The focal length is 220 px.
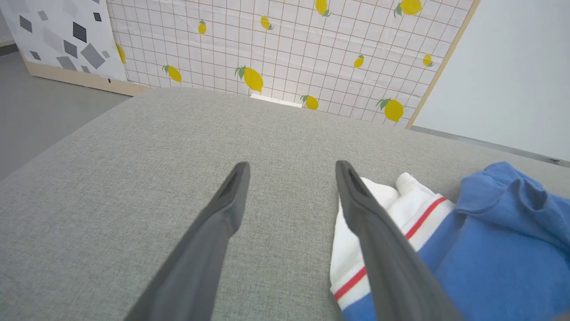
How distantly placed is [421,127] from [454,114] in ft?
0.509

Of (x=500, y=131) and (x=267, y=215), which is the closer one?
(x=267, y=215)

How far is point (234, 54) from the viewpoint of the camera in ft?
2.644

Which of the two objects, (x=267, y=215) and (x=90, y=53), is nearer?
(x=267, y=215)

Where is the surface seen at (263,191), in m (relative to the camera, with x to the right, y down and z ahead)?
(-0.020, 0.039, 0.213)

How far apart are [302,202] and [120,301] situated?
15.3 cm

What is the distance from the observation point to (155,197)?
0.637 ft

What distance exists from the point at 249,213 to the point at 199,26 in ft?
2.644

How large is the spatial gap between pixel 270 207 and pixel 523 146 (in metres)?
1.522

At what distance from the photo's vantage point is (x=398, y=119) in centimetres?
88.1

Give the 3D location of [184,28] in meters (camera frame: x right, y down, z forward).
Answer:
(-0.363, -0.446, 0.770)

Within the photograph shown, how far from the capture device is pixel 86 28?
802 millimetres

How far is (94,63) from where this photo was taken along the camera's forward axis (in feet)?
2.925

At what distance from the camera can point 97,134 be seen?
261 mm

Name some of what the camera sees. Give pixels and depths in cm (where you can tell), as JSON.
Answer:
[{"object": "lemon-patterned tiled wall", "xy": [289, 44], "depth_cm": 76.3}, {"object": "garment", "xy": [490, 249]}]

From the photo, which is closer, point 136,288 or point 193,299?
point 193,299

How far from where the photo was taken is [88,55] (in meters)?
0.871

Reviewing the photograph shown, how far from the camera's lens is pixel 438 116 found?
102.2 cm
